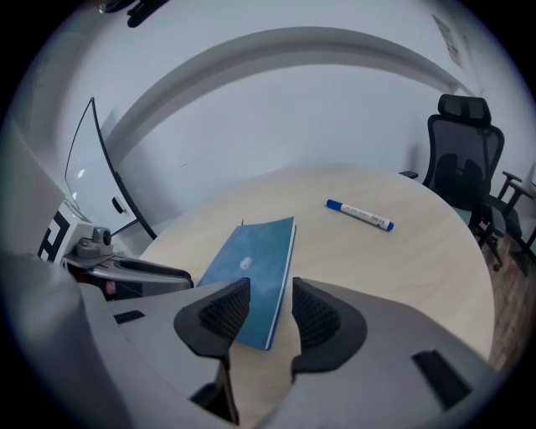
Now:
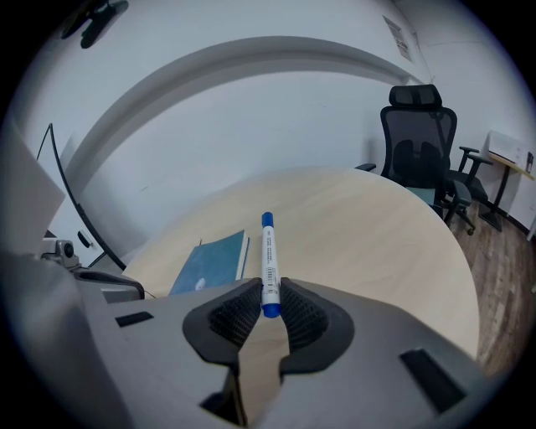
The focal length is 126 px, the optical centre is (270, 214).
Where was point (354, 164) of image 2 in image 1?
[397, 170]
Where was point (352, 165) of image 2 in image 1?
[395, 170]
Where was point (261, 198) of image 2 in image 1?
[304, 190]
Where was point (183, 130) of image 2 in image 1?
[229, 114]
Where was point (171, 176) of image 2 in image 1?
[212, 157]
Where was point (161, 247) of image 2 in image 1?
[198, 222]
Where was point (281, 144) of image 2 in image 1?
[325, 138]
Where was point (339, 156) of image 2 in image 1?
[381, 159]
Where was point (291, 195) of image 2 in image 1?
[335, 191]
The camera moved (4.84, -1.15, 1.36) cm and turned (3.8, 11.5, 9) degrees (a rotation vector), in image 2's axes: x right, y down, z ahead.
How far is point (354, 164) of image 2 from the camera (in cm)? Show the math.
Same point in image 1: (397, 170)
Lens distortion: too large to triangulate
Depth ~ 93.1 cm
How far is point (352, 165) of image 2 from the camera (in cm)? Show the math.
Same point in image 1: (395, 170)
Lens distortion: too large to triangulate
Depth ~ 92.9 cm
